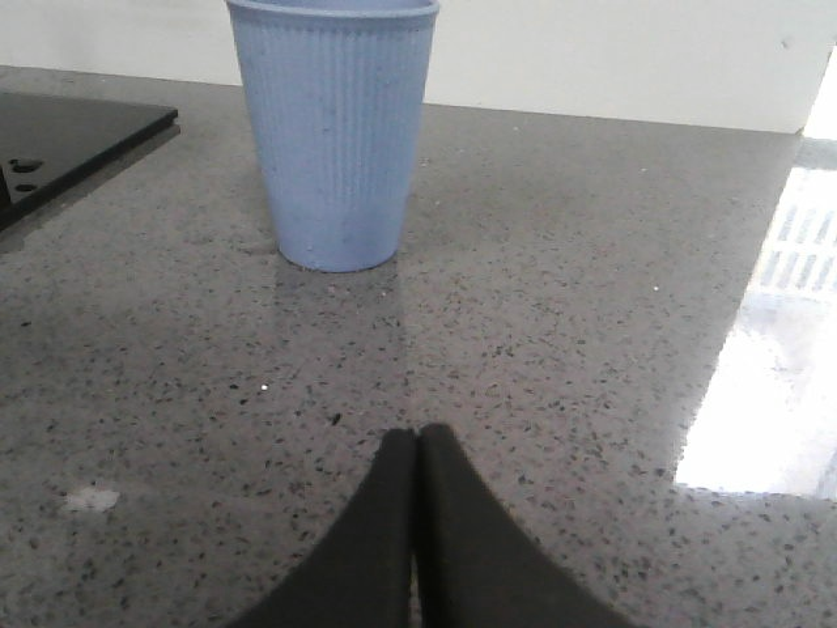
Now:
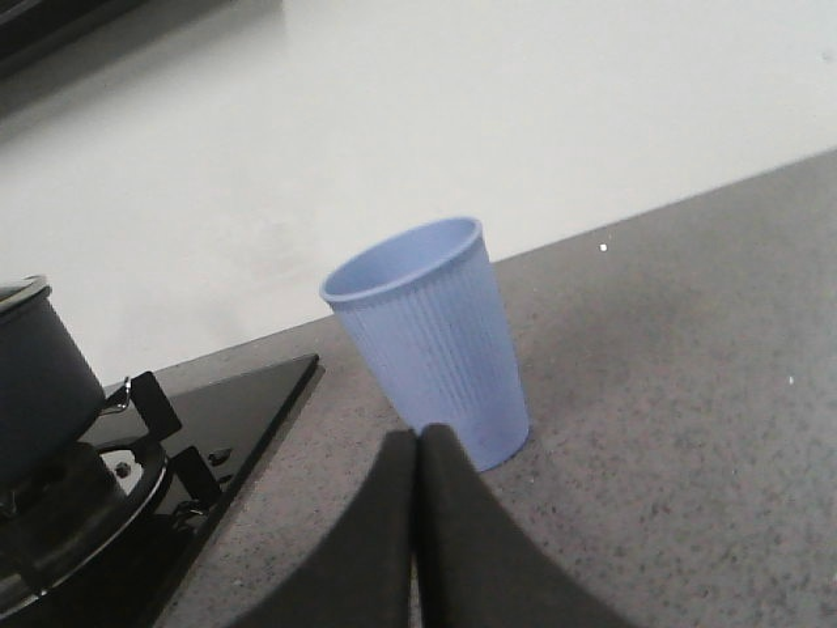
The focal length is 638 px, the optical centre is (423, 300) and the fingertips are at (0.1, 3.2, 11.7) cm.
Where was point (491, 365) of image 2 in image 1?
[388, 162]
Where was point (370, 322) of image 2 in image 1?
[276, 48]
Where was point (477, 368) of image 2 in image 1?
[373, 157]
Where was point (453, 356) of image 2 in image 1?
[355, 131]
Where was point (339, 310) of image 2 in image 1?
[242, 22]
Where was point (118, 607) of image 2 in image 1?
out of view
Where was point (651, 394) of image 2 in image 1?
[524, 260]
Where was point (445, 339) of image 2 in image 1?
[354, 107]
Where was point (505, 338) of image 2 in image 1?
[412, 143]
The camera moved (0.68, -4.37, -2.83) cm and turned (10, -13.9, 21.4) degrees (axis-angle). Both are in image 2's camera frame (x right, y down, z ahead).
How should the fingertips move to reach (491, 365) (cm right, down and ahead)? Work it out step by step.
In image 1: (388, 162)
Lens distortion: small
Corrected for the turn = (388, 162) rotated by (-10, 13.9, -21.4) degrees = (513, 266)
Shift in y = 266 - 365 = -99 px
Pixels from centre = 266 - 300 = -34 px
Depth = (focal length · move down - pixels from centre · move ahead) / shift = (638 · (-4.37) - (-34) · (-2.83)) / (-99) = (-2788.06 - 96.22) / (-99) = -2884.28 / (-99) = 29.1 cm
Right of the camera = (x - centre x) · depth / focal length = (491 - 423) · 29.1 / 638 = 3.1 cm
Down from the camera = (y - centre y) · depth / focal length = (365 - 300) · 29.1 / 638 = 3.0 cm
Offset = (right, down, depth) - fingertips = (3.1, 3.0, 29.1) - (0.1, 3.2, 11.7) = (3.0, -0.2, 17.4) cm
Would closing now pinch that exact spot? no
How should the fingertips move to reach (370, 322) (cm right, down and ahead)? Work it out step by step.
In image 1: (276, 48)
Lens distortion: small
Corrected for the turn = (276, 48) rotated by (-10, 13.9, -21.4) degrees = (378, 211)
Shift in y = 211 - 322 = -111 px
Pixels from centre = 211 - 300 = -89 px
Depth = (focal length · move down - pixels from centre · move ahead) / shift = (638 · (-4.37) - (-89) · (-2.83)) / (-111) = (-2788.06 - 251.87) / (-111) = -3039.93 / (-111) = 27.4 cm
Right of the camera = (x - centre x) · depth / focal length = (370 - 423) · 27.4 / 638 = -2.3 cm
Down from the camera = (y - centre y) · depth / focal length = (322 - 300) · 27.4 / 638 = 0.9 cm
Offset = (right, down, depth) - fingertips = (-2.3, 0.9, 27.4) - (0.1, 3.2, 11.7) = (-2.4, -2.3, 15.7) cm
Would closing now pinch that exact spot? no
